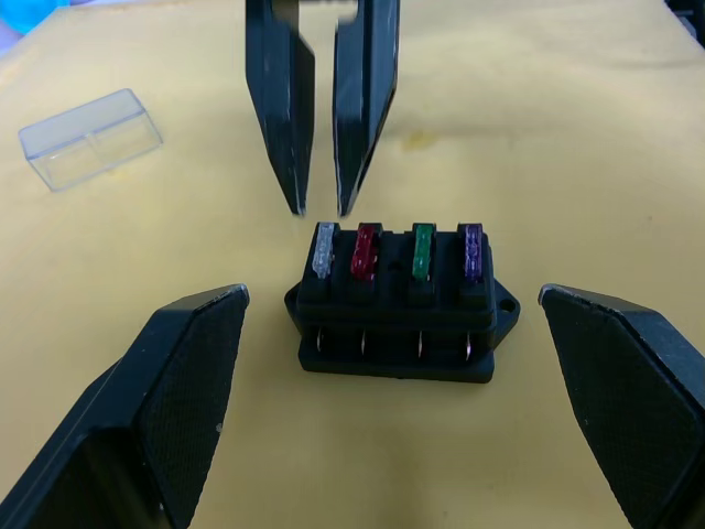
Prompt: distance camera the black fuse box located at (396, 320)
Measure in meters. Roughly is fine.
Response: 0.13

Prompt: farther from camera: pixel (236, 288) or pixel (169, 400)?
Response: pixel (236, 288)

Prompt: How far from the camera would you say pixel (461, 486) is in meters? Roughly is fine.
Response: 0.12

